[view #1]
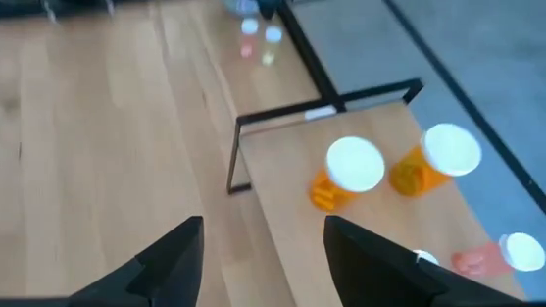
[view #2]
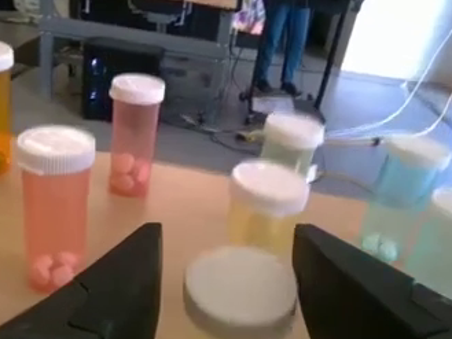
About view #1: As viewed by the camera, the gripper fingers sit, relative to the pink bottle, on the left.
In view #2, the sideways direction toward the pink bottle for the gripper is left.
